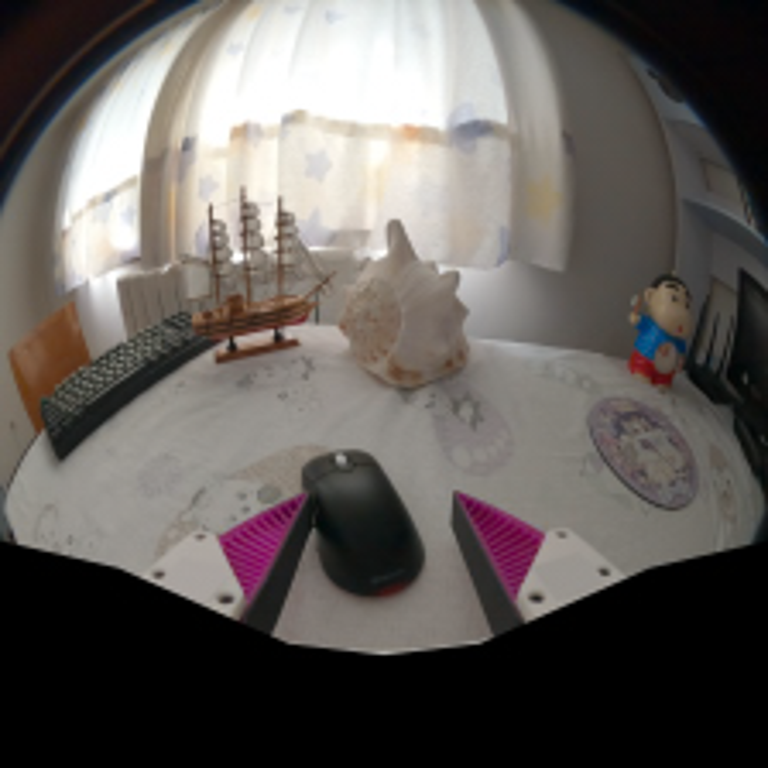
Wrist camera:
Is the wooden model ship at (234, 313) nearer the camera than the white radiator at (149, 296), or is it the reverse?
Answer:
wooden model ship
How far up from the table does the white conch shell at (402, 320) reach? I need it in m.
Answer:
0.153
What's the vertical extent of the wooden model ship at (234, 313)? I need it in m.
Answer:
0.202
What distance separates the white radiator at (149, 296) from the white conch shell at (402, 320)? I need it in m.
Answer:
0.797
